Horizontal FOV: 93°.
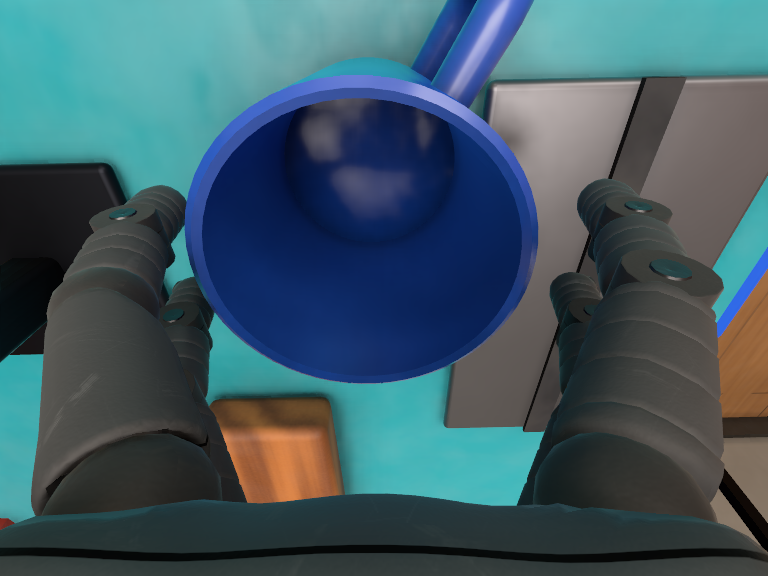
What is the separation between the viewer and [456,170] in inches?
6.48

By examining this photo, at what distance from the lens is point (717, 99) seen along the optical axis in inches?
6.01

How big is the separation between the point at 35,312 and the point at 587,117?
0.27 meters

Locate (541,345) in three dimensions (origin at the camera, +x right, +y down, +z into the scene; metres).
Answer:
(0.101, 0.037, 0.234)

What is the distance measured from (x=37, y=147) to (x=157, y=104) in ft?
0.21

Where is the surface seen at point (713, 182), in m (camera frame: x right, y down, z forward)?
(0.157, -0.050, 0.173)

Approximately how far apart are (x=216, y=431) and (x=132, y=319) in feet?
0.14

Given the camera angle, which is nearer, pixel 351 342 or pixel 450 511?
pixel 450 511

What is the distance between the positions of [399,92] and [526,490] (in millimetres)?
87

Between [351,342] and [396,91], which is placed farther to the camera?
[351,342]

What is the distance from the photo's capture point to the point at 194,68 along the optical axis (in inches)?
5.93

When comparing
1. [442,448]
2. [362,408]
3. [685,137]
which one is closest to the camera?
[685,137]

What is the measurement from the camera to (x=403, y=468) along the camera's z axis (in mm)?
334

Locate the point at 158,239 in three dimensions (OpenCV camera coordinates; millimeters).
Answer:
(-61, -13, 98)

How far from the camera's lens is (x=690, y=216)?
0.602ft

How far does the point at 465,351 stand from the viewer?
0.11 m

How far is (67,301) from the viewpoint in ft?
0.22

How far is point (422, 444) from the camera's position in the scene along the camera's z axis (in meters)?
0.31

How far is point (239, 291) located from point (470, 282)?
7.6 centimetres

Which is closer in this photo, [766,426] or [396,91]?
[396,91]

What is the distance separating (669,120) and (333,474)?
294 millimetres

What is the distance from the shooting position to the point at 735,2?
141 millimetres

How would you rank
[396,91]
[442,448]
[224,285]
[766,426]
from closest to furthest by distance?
1. [396,91]
2. [224,285]
3. [442,448]
4. [766,426]
